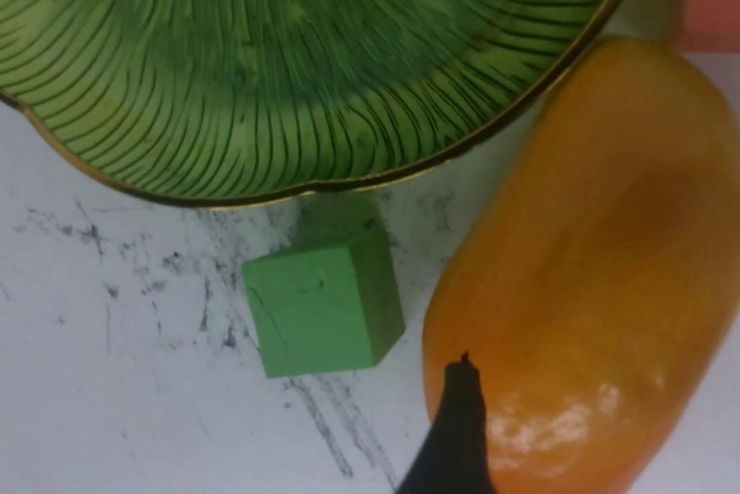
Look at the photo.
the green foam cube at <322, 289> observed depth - 17.2 centimetres
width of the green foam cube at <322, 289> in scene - 4.5 centimetres
